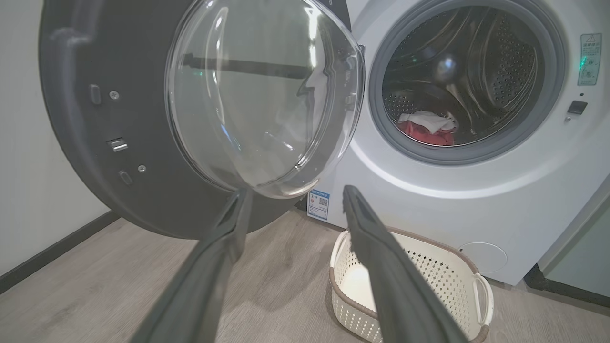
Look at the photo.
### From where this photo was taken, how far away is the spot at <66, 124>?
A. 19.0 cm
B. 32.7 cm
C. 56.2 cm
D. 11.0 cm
A

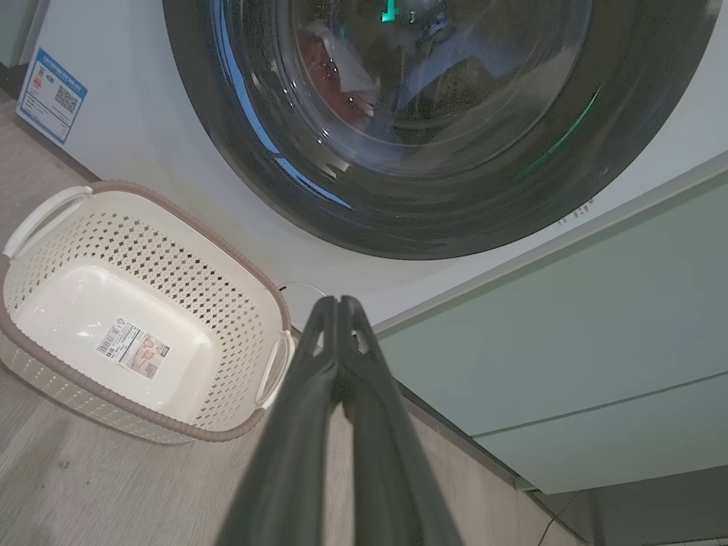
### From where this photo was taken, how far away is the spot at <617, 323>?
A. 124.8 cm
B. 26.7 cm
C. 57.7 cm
C

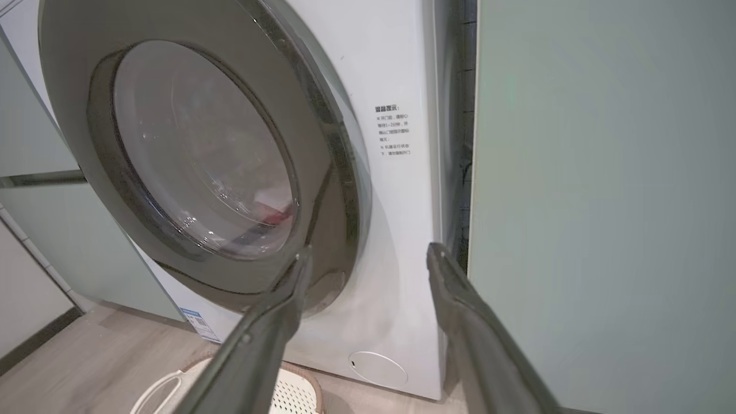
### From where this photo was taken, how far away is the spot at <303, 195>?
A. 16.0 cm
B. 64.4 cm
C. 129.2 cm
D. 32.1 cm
D

